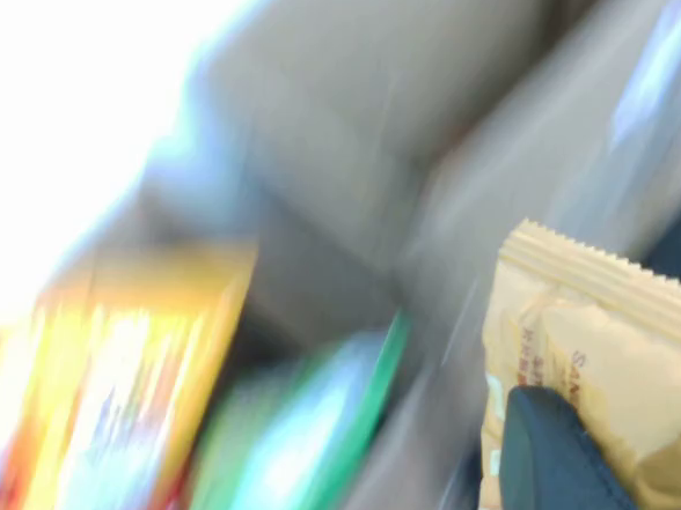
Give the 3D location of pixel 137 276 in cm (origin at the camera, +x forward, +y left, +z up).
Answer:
(40.3, 11.7, -1.3)

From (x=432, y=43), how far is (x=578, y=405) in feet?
1.37

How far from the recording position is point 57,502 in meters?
0.34

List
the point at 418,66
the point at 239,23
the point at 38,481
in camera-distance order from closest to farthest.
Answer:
the point at 38,481
the point at 239,23
the point at 418,66

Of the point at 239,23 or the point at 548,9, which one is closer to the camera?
the point at 239,23

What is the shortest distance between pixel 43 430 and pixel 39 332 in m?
0.05

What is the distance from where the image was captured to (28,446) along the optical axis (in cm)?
34.1

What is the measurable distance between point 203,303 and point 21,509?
132mm

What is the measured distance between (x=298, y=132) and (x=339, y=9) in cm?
7.6

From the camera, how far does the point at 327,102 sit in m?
0.45

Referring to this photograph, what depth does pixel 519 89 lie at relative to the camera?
1.815 ft

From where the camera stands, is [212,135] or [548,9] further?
[548,9]

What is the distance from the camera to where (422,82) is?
0.49 m

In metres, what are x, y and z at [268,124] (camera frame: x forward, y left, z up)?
(0.427, 0.044, 0.080)

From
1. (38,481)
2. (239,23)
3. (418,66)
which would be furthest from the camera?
(418,66)

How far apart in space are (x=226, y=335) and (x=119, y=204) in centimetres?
10.6

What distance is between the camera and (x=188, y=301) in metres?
0.38

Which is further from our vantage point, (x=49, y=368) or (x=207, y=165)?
(x=207, y=165)

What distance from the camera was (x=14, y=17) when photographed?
331 mm

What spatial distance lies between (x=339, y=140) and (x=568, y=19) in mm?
219

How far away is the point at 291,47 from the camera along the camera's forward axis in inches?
16.43

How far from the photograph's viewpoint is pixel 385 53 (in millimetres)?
457

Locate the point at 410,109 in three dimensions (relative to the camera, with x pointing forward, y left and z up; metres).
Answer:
(0.496, -0.049, 0.103)
